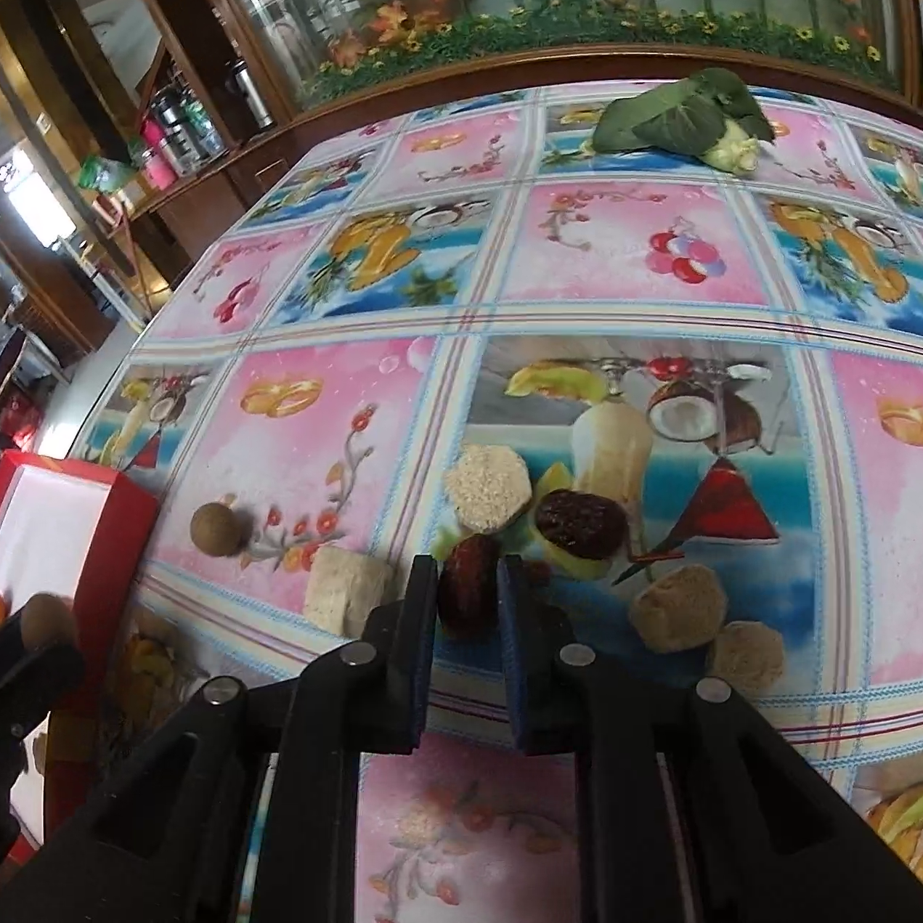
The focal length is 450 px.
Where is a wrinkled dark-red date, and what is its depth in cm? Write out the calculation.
Position in the image: (467, 592)
Endpoints: (465, 637), (471, 536)
Size in pixels = √((471 - 465)² + (637 - 536)²) = 101 px
True size ≈ 2.8 cm
Distance from the camera = focal length × true size / size in pixels = 450 × 2.8 / 101 = 12.5 cm
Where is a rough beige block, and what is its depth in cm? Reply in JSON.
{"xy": [344, 597], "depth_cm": 11.6}
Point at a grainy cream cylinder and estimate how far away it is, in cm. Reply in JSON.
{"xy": [486, 487], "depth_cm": 13.1}
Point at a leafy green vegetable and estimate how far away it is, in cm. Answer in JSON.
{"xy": [679, 121], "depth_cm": 21.0}
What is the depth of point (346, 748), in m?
0.055
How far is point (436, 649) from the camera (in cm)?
12.3
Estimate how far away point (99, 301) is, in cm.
259.1
